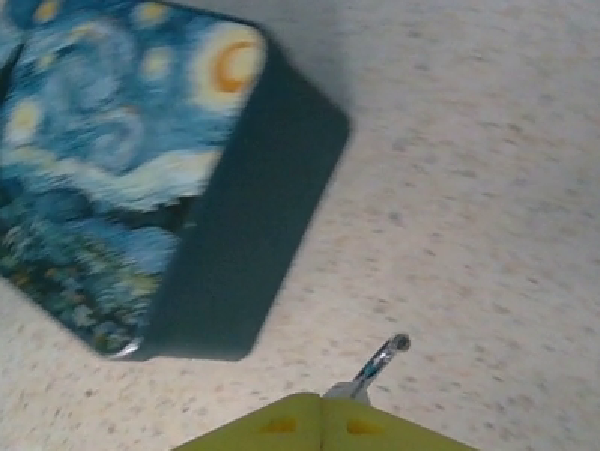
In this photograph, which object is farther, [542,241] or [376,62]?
[376,62]

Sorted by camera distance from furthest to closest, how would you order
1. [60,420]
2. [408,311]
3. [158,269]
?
1. [60,420]
2. [408,311]
3. [158,269]

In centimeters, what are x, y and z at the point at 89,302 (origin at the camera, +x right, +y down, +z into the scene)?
(-7.5, 2.8, 21.3)

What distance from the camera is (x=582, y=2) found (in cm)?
22.6

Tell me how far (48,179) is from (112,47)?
0.060m

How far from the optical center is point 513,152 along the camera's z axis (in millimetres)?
226

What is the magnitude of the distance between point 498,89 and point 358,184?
0.070 meters

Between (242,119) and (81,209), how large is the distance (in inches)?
2.95

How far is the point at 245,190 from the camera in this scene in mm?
214

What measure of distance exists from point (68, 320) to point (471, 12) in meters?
0.204

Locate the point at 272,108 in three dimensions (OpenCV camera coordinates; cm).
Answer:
(-1.0, -4.2, 20.9)

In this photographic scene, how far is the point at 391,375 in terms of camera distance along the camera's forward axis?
9.03 inches

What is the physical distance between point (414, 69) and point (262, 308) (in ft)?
0.405

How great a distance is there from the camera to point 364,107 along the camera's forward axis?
0.863 ft

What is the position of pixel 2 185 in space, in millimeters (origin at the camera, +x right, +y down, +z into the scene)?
(-128, -17, 254)

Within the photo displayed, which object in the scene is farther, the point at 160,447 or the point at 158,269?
the point at 160,447

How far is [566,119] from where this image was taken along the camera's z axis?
0.219m

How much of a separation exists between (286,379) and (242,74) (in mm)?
128

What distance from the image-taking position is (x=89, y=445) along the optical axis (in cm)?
29.5

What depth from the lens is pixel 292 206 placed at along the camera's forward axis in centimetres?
24.4

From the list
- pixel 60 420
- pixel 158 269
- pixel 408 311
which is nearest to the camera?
pixel 158 269

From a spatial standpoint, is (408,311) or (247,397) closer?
(408,311)

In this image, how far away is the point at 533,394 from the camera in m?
0.204
